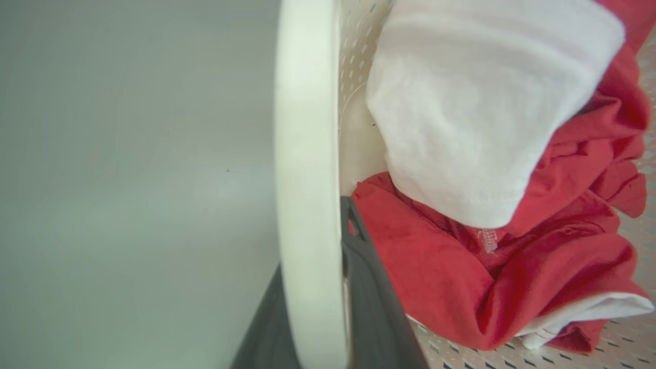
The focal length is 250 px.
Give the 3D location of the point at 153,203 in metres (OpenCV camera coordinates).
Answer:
(-0.208, 0.007, 0.293)

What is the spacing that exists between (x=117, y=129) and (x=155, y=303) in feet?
0.702

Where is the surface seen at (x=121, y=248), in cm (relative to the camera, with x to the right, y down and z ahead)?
(-25.0, 6.3, 29.4)

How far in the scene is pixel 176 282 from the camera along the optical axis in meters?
0.295

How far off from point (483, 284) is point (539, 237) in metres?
0.042

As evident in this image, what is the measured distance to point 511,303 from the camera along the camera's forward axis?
0.403 ft

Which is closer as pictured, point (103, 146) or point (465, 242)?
point (465, 242)

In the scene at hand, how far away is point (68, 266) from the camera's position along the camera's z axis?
281 millimetres

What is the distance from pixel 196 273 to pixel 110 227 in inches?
4.76

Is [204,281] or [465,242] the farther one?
[204,281]

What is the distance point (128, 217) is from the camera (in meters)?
0.296

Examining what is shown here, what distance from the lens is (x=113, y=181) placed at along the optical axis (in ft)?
0.970

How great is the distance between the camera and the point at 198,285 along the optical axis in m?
0.293

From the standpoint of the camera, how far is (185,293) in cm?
29.5

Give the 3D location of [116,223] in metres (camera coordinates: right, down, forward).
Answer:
(-0.258, 0.032, 0.295)

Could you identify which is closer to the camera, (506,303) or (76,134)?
(506,303)

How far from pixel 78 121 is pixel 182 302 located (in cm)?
25.5

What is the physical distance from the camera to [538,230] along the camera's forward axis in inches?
5.29

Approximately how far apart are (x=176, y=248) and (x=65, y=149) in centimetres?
18.3

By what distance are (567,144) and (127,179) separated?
40.3 cm

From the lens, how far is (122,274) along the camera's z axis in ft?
0.948
